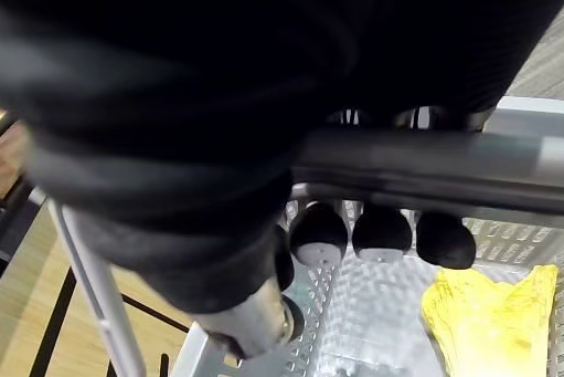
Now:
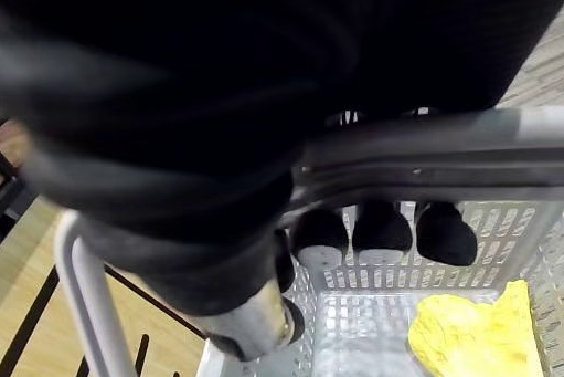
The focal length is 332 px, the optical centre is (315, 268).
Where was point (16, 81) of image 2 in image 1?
on the gripper
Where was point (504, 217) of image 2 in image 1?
hidden
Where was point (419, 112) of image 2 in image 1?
on the gripper
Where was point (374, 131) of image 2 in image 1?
moved
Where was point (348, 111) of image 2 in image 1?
on the gripper
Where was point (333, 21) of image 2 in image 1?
on the gripper
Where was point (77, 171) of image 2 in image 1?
on the gripper
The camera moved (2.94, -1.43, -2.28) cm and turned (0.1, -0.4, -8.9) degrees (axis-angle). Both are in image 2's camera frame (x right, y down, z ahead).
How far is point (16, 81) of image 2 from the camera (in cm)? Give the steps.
In image 1: it moves with the camera, so can't triangulate
Estimated depth ≈ 3.9 cm
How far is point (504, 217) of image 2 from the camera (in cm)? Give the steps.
In image 1: hidden, so can't triangulate
Estimated depth ≈ 27.2 cm
